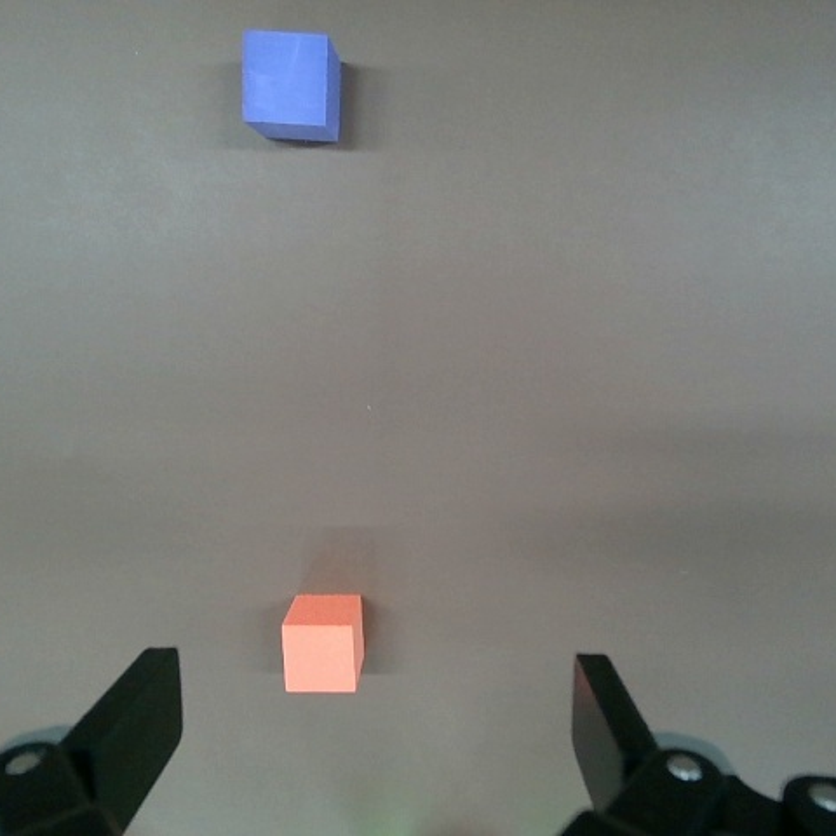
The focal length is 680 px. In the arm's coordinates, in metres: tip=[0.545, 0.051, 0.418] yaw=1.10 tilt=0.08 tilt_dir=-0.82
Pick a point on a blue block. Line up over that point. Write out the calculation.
Blue block: pixel (289, 68)
Spot straight below the gripper: (423, 397)
Error right in the image ≈ -0.088 m
Error up in the image ≈ 0.244 m
Image right, in the arm's axes = (cos(yaw), sin(yaw)) = (cos(1.10), sin(1.10)) = (0.454, 0.891)
Image up, in the arm's axes = (-sin(yaw), cos(yaw)) = (-0.891, 0.454)
Move = error right × image right + error up × image up = -0.088 × (0.454, 0.891) + 0.244 × (-0.891, 0.454) = (-0.257, 0.032) m
New position = tip + move = (0.545, 0.051) + (-0.257, 0.032) = (0.288, 0.083) m
Distance to move = √((-0.257)² + 0.032²) = 0.259 m
Already lined up (within 0.02 m)? 0.259 ≥ 0.02, so no
